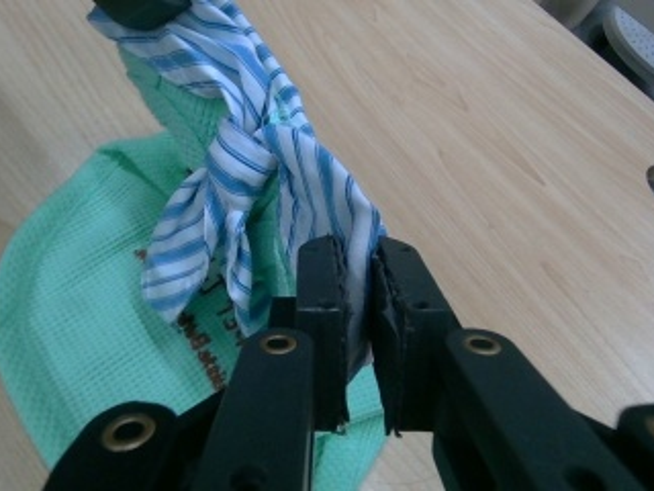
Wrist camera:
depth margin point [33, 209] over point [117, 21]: 0.065 metres.
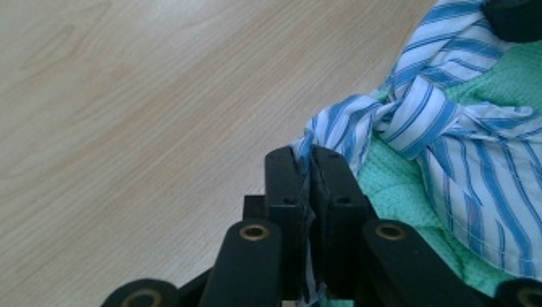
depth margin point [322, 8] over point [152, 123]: 0.029 metres.
